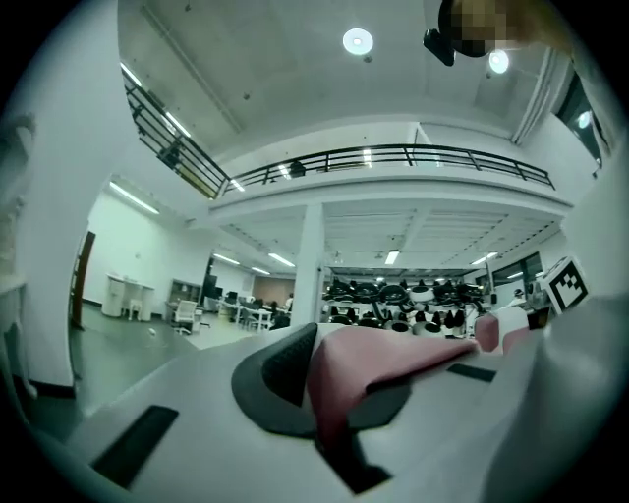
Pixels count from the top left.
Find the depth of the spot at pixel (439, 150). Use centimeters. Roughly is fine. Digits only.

185

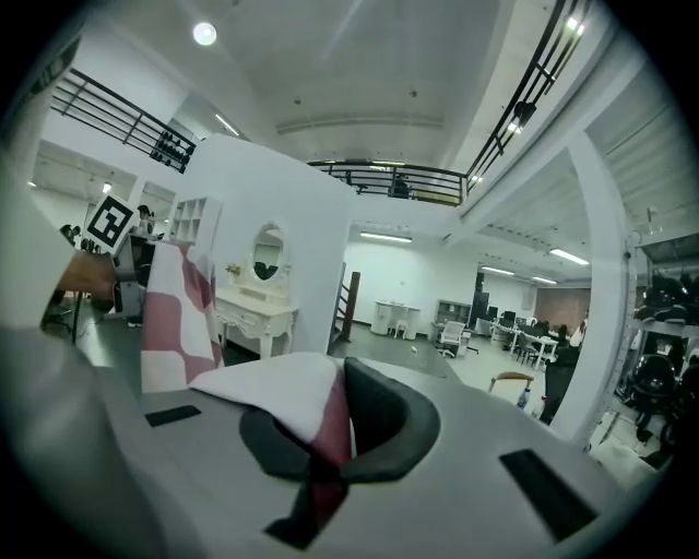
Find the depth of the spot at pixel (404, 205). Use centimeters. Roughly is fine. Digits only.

289

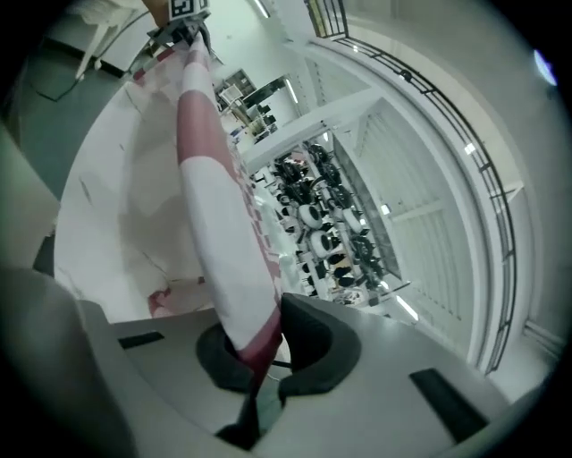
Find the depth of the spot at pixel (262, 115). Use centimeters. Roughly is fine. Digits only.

523

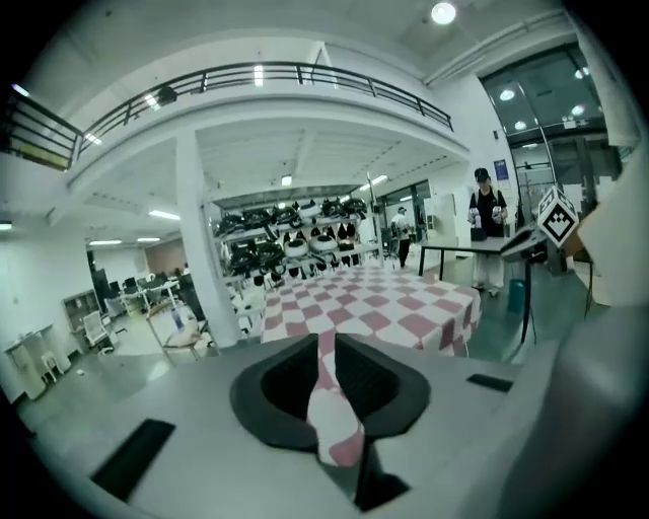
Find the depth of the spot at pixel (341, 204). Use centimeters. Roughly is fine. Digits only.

186

